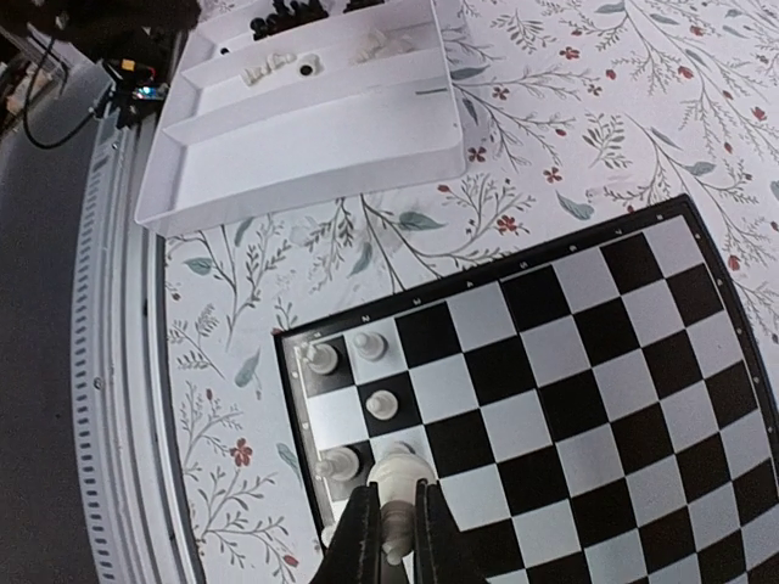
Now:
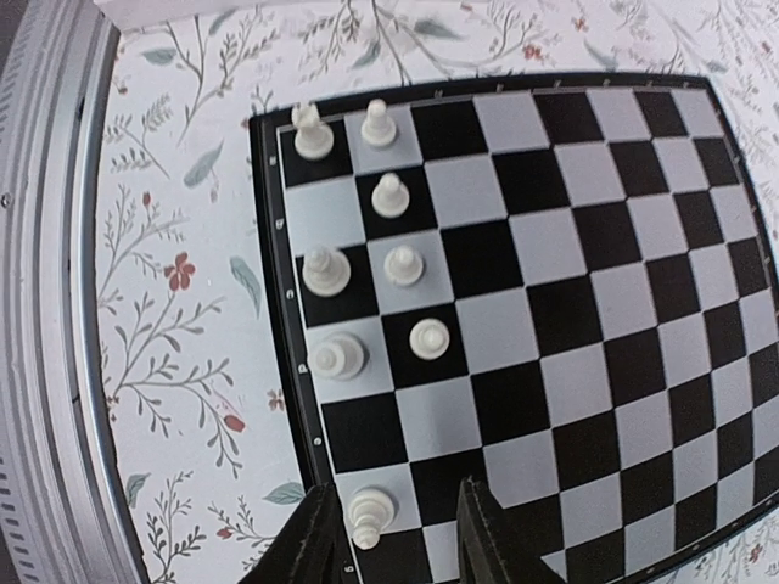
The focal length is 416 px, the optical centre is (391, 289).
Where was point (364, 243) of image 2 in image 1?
[368, 440]
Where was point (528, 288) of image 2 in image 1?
[499, 464]
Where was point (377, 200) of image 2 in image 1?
[373, 406]
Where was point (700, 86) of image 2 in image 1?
[676, 212]
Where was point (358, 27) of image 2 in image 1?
[352, 230]
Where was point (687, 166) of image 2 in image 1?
[660, 311]
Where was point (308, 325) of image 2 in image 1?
[333, 499]
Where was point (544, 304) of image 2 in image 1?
[514, 475]
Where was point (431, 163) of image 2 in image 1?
[414, 369]
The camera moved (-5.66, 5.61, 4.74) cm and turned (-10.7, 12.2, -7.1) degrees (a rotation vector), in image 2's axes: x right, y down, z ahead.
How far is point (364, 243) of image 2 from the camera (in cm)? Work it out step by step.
Same point in image 1: (368, 440)
Lens distortion: too large to triangulate
Estimated depth ≈ 17.5 cm
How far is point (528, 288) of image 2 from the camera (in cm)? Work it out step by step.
Same point in image 1: (499, 464)
Lens distortion: too large to triangulate
Estimated depth ≈ 17.2 cm
